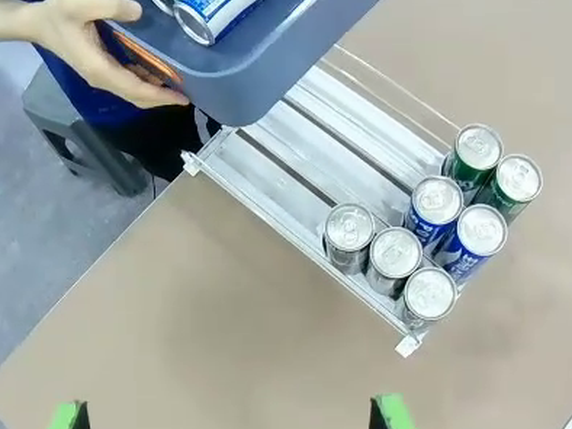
Question: The point at column 426, row 298 is how far from the camera?
Answer: 19 inches

Question: Could you estimate how far the point at column 219, row 79 is from the camera?
Answer: 14 inches

Question: Would you say the point at column 394, row 231 is behind the point at column 488, row 67, depth-wise, from the camera's view? Yes or no?
Answer: no

Question: Compare the depth of the point at column 494, row 98 and the point at column 365, row 416; which is closer to the camera?
Answer: the point at column 365, row 416

Question: How far are the dispenser at column 317, row 147 and the point at column 426, row 298 from each other?
Answer: 11 inches

Question: How far into the scene is the dispenser at column 317, row 147, counting from the camera?
Answer: 27 inches

